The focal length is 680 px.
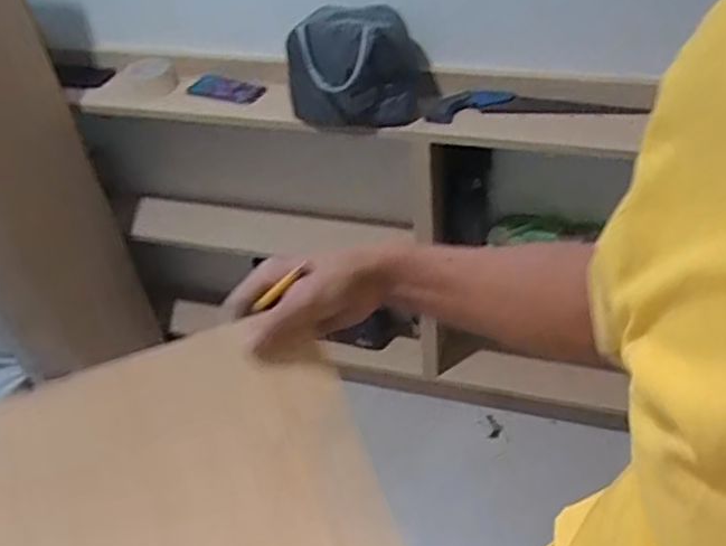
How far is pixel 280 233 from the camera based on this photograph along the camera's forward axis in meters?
1.59

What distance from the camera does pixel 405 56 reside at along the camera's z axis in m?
1.17

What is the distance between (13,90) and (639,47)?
1.25 meters

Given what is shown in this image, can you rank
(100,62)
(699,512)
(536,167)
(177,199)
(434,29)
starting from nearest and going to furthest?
(699,512) < (434,29) < (536,167) < (100,62) < (177,199)

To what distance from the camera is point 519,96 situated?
4.056 ft

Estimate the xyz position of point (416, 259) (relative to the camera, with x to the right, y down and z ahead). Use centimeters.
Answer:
(4.2, -1.1, 53.2)

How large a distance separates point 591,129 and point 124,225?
1083 millimetres

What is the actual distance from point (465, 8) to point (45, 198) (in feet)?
3.12

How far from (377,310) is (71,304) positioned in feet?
4.27

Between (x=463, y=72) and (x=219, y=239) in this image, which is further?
(x=219, y=239)

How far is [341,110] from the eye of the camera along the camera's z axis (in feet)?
3.84

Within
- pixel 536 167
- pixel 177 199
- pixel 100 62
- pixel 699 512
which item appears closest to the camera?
pixel 699 512

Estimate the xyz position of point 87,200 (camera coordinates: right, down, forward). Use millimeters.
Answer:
(-615, -161, 1543)

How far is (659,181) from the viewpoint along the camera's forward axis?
0.29 meters

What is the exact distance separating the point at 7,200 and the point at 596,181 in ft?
3.96

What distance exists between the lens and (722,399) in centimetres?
23.0

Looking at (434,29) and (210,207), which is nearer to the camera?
(434,29)

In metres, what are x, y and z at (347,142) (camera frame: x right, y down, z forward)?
(-0.028, -0.238, 1.242)

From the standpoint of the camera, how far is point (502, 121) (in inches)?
48.09

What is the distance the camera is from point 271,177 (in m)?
1.47

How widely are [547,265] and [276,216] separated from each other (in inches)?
44.15

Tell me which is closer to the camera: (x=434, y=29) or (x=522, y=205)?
(x=434, y=29)

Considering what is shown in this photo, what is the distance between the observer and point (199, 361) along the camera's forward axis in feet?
1.73
